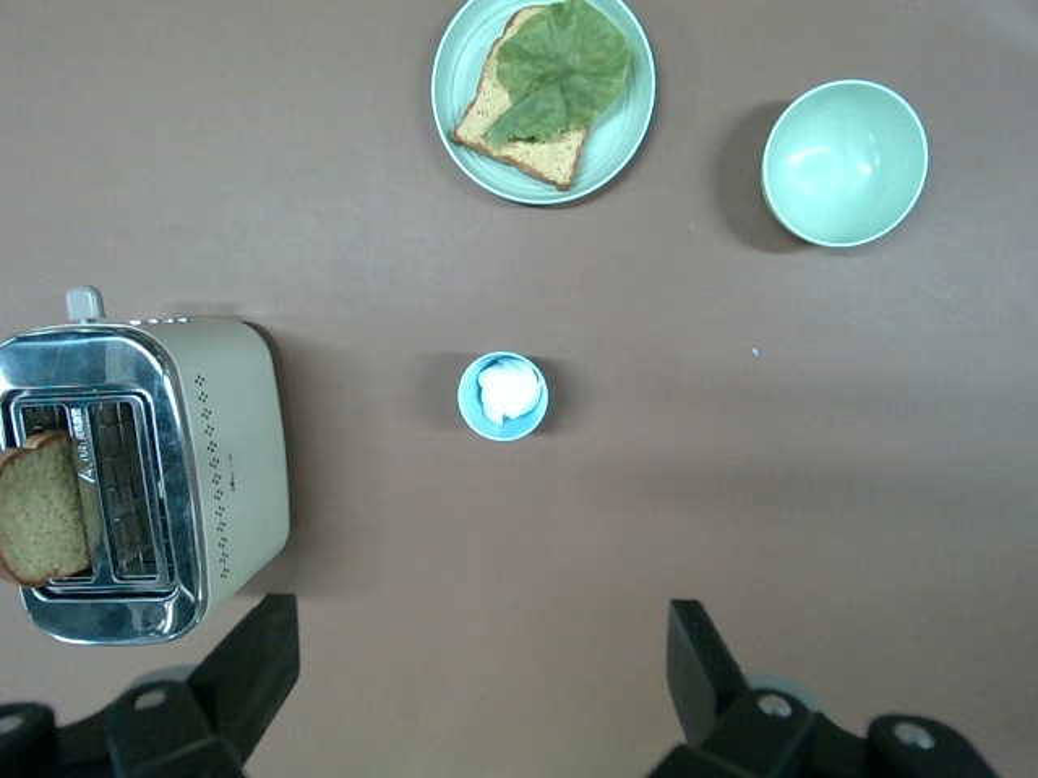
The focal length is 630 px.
Q1. Would a 10 centimetres slot accommodate the green bowl at x=845, y=153 widthwise? Answer yes or no.
A1. no

Q2. So how far away from us is the plate at x=596, y=161 in this picture? Answer in centimeters.
A2. 57.4 centimetres

Q3. camera to the toaster at x=167, y=406 distance pls
Answer in centimeters.
A3. 45.6 centimetres

